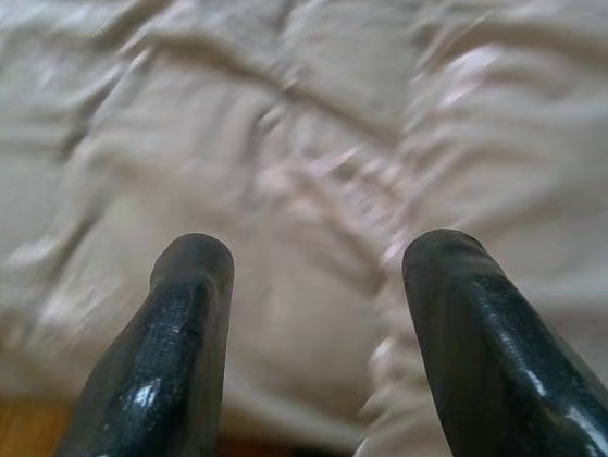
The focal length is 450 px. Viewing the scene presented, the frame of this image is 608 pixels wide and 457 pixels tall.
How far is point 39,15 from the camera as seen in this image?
0.386m

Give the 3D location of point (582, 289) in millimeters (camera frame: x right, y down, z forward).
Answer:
(123, 27, 195)

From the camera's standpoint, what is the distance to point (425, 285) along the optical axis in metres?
0.094

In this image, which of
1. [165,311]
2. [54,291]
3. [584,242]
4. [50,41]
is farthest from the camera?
[50,41]

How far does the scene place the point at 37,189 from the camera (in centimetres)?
33.2

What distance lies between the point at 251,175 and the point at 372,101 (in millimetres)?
117

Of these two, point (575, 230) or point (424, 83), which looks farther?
point (424, 83)

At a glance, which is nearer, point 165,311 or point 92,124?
point 165,311

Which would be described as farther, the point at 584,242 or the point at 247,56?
the point at 247,56

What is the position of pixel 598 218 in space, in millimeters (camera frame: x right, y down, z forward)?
(136, -5, 203)

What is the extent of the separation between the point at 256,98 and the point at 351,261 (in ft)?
0.527

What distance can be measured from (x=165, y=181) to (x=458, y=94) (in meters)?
0.216

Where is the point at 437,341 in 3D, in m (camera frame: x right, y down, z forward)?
(0.026, 0.022, 0.086)

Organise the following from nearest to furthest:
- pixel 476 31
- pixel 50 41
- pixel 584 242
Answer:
pixel 584 242 → pixel 476 31 → pixel 50 41

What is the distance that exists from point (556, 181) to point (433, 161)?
66mm

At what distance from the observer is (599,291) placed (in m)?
0.194

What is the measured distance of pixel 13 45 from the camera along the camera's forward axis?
37.5 centimetres

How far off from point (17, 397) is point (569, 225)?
14.82 inches

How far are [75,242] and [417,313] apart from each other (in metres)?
0.294

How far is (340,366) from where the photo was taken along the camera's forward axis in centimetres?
28.9

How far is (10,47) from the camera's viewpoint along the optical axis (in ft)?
1.229

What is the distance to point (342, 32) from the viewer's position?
0.396 meters

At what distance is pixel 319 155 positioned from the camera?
0.341m
